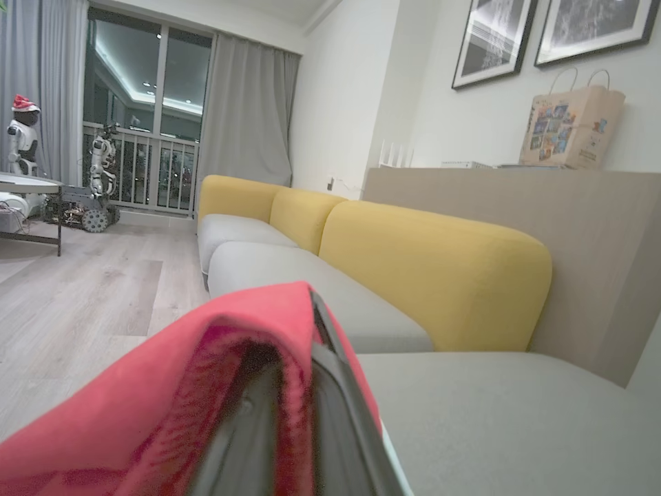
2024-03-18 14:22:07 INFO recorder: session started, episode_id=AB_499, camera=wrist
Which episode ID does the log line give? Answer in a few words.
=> Episode ID AB_499
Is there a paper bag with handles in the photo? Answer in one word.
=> Yes
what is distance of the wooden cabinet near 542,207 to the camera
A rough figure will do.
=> 4 ft
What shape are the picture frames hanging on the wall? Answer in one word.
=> Rectangular
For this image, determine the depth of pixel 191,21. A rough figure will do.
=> 11 ft
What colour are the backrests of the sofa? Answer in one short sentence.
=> The sofa backrests are yellow.
